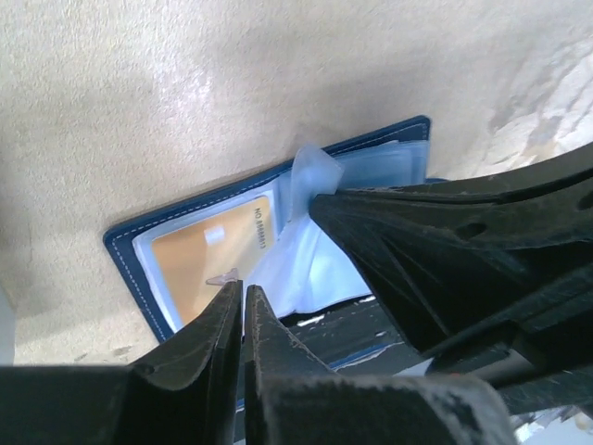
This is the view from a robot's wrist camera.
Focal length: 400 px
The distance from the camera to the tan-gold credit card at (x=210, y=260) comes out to 17.9cm.
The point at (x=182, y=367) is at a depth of 7.2cm.
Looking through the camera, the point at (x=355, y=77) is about 16.7cm away.
